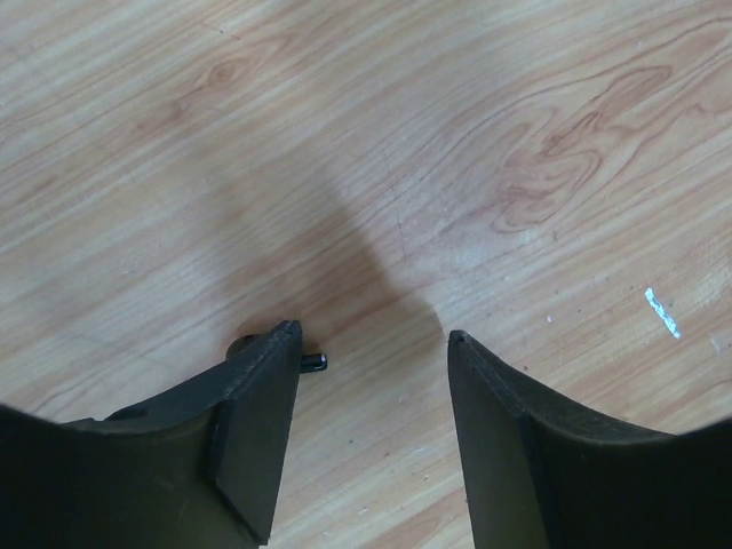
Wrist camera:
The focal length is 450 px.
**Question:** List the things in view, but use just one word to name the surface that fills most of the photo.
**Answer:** Table

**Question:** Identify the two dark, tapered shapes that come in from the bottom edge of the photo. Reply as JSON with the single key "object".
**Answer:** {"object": "gripper fingers"}

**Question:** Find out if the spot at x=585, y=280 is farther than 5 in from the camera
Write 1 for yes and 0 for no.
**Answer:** 1

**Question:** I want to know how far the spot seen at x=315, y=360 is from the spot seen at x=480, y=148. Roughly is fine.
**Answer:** 4 in

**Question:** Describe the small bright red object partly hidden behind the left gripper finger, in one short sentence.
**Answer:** The small object partly hidden behind the left gripper finger is black, not red.

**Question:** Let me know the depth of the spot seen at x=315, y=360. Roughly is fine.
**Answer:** 6 in

